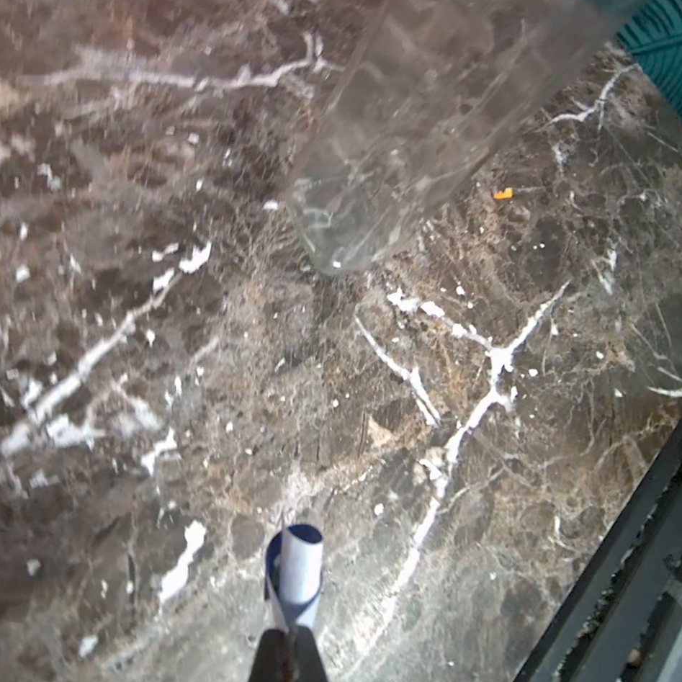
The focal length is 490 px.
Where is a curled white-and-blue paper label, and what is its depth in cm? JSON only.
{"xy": [297, 574], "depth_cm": 8.9}
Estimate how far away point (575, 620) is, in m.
0.249
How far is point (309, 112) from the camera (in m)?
0.299
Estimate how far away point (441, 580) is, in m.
0.230
